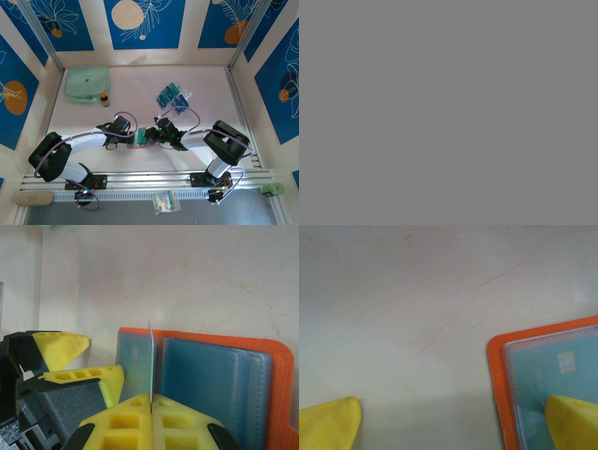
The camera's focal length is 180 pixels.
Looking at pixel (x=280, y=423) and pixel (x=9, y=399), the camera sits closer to pixel (x=280, y=423).
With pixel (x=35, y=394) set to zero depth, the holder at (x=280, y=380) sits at -2.8 cm.
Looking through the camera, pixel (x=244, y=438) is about 8.4 cm away.
